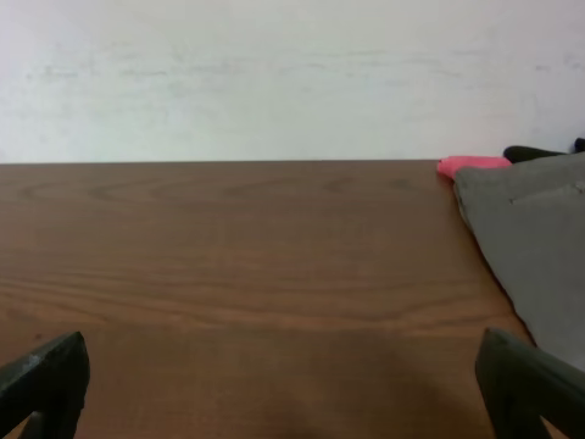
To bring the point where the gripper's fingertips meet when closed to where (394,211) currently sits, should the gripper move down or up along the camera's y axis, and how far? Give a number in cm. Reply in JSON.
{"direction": "up", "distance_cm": 4.4}

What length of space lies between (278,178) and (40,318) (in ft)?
1.10

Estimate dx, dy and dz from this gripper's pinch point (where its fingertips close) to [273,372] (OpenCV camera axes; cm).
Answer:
(-1.0, 7.7, 19.3)

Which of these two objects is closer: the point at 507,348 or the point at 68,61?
the point at 507,348

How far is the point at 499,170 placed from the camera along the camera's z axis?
47.8cm

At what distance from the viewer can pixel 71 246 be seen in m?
0.43

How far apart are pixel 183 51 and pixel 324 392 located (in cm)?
47.5

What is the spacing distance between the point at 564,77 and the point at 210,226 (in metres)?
0.50

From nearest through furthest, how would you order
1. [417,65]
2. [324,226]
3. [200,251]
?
[200,251] → [324,226] → [417,65]

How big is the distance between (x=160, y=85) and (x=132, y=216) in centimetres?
20.8

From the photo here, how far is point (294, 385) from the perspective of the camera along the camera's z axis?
0.910ft

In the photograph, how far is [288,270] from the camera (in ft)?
1.28

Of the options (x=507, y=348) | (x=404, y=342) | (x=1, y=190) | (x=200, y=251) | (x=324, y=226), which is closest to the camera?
(x=507, y=348)

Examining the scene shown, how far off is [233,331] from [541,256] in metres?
0.27

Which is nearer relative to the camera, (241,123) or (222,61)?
(222,61)

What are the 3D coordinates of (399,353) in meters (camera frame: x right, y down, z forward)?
(0.080, 0.101, 0.300)

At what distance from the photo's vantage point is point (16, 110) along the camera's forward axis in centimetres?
60.4

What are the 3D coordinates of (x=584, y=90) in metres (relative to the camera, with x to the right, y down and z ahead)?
(0.388, -0.171, 0.533)

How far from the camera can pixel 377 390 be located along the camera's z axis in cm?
27.3

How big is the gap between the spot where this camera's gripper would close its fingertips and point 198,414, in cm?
20.0

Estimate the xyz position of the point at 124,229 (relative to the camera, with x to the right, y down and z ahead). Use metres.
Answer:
(-0.199, 0.012, 0.461)

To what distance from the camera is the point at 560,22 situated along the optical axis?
494 millimetres

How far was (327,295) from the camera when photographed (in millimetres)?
357

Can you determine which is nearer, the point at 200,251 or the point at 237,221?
the point at 200,251

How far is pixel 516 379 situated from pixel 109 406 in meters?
0.27

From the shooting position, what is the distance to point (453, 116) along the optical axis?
1.840 ft

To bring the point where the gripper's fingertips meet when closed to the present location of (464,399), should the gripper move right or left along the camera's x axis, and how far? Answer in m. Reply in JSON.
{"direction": "right", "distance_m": 0.118}
